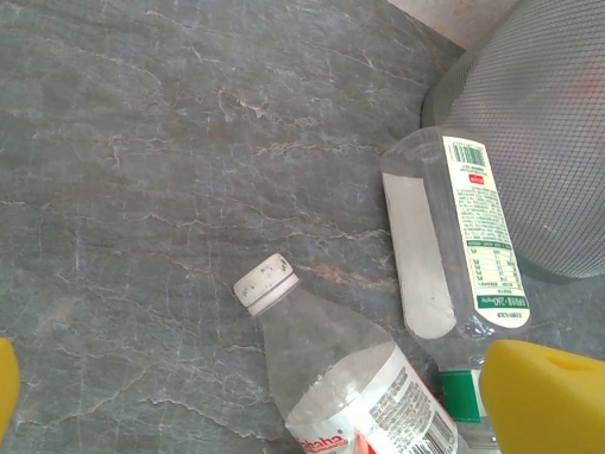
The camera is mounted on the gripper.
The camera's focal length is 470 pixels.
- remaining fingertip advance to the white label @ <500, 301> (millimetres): 140
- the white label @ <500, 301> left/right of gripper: right
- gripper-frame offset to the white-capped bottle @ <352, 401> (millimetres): 46 right / 101 down / 75 forward
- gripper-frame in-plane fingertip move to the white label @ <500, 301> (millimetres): 142 right / 98 down
